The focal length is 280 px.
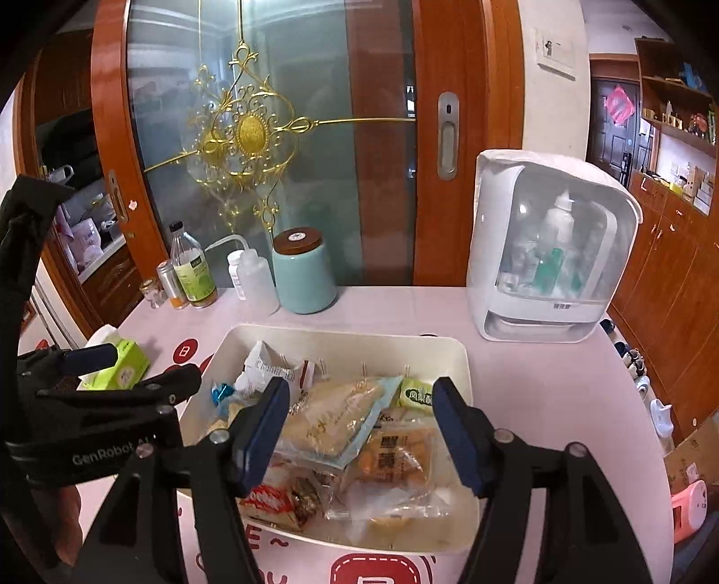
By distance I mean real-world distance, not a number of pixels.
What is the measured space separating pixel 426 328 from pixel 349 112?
1.322 ft

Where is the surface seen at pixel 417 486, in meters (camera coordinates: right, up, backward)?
(0.050, -0.156, -0.203)

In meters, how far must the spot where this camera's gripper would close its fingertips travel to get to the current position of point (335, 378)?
0.27

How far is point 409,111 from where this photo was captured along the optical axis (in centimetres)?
37.3

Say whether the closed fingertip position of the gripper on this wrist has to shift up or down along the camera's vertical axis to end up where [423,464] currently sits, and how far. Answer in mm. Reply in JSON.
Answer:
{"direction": "down", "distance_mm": 106}

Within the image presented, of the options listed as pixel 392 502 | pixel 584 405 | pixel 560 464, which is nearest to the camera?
pixel 560 464

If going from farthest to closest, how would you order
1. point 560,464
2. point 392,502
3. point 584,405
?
point 584,405 → point 392,502 → point 560,464

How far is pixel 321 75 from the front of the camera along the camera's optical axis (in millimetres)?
340

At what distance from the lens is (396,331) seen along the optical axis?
0.46 metres

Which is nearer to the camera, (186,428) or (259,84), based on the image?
(186,428)

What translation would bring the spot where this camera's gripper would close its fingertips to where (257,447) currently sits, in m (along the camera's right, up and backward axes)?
(-0.035, -0.010, 0.050)

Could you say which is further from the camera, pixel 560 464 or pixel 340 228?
pixel 340 228

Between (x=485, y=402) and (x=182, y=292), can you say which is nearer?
(x=485, y=402)

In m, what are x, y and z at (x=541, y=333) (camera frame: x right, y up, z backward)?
(0.304, -0.040, -0.388)

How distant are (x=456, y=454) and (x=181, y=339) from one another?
551 mm

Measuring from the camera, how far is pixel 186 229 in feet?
1.77

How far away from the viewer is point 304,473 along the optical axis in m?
0.25

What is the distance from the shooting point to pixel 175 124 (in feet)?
1.24

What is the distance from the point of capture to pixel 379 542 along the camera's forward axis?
0.21 meters

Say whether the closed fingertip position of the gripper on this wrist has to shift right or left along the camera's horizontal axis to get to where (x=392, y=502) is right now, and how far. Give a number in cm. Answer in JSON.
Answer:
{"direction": "right", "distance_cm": 2.7}

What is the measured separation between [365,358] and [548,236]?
12.33 inches

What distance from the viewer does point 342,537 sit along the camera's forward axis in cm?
21.6

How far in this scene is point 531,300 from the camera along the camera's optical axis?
1.098 ft

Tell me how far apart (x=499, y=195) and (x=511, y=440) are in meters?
0.31

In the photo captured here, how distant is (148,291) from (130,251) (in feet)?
0.66

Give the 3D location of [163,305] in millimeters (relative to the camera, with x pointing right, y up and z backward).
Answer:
(-496, 10, -565)

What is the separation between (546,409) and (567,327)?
152 millimetres
